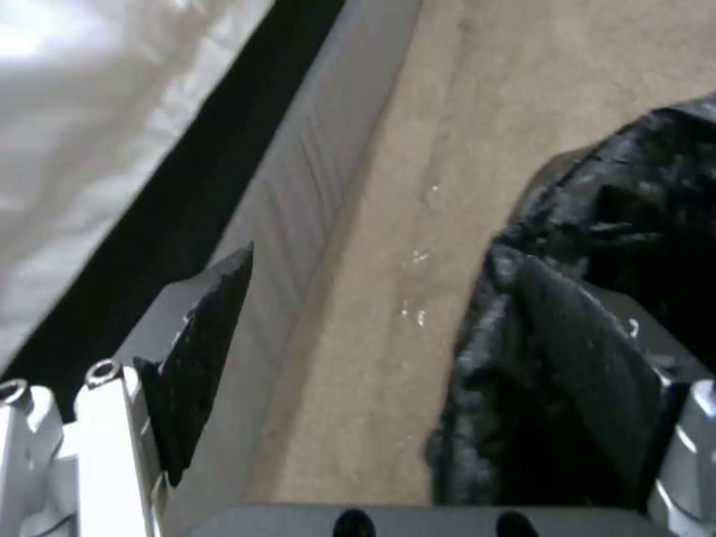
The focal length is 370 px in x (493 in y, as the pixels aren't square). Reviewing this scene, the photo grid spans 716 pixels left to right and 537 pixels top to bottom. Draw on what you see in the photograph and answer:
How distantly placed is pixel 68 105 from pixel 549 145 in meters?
0.614

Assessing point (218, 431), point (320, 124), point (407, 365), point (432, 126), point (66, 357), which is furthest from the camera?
point (432, 126)

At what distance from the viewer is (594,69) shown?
2.119ft

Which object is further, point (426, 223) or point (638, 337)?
point (426, 223)

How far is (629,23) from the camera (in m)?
0.686

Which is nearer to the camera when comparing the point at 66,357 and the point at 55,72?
the point at 55,72

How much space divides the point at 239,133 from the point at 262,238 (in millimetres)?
98

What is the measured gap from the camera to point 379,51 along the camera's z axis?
2.558 feet

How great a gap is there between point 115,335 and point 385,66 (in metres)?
0.698

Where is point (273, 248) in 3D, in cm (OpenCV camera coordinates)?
(-11.0, -1.8, 48.0)

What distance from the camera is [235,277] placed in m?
0.126

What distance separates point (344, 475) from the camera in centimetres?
41.8

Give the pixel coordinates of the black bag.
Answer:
[597, 246]

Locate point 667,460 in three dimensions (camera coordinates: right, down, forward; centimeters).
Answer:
(7.3, 3.4, 8.5)

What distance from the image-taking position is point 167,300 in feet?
0.342

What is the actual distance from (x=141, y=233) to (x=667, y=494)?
340 millimetres

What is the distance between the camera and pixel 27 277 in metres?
0.214

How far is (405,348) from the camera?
47.8 cm
